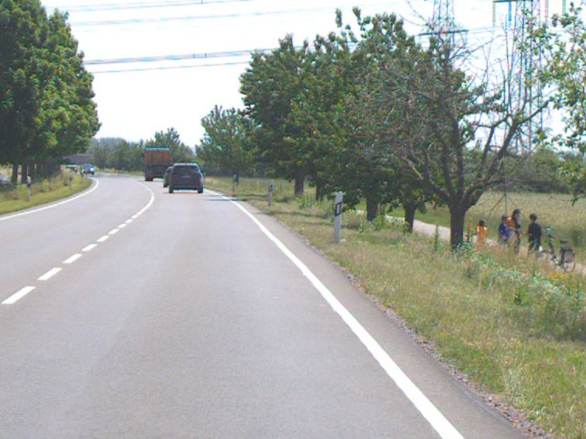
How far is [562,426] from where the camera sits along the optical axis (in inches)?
631

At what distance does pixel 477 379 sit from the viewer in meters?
19.1

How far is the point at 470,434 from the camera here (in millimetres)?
15123

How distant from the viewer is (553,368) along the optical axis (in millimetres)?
20760

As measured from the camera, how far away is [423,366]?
65.5 feet
